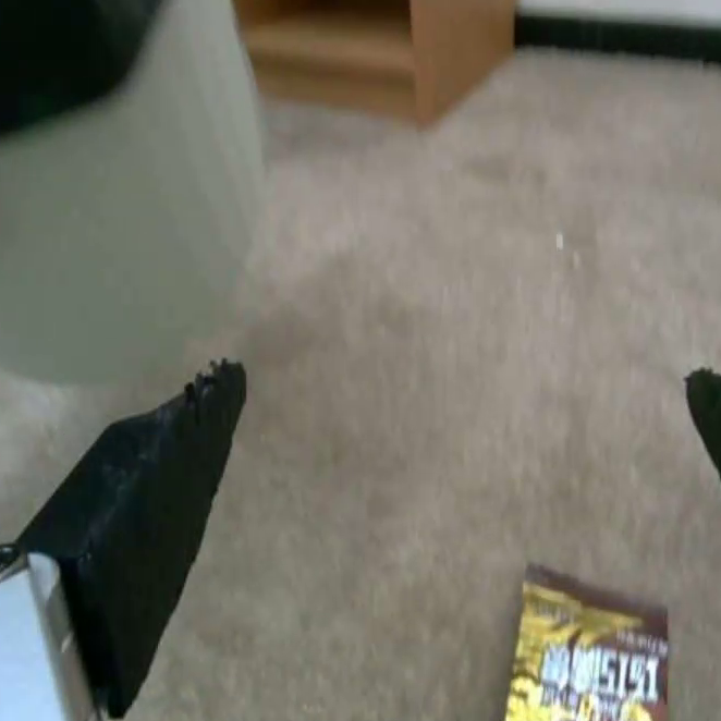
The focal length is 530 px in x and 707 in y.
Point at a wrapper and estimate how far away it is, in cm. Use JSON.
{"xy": [589, 667], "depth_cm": 27.1}
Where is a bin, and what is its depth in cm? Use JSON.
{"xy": [82, 209], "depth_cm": 19.6}
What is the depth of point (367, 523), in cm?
34.8
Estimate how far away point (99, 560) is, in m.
0.07
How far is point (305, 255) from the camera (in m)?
0.56
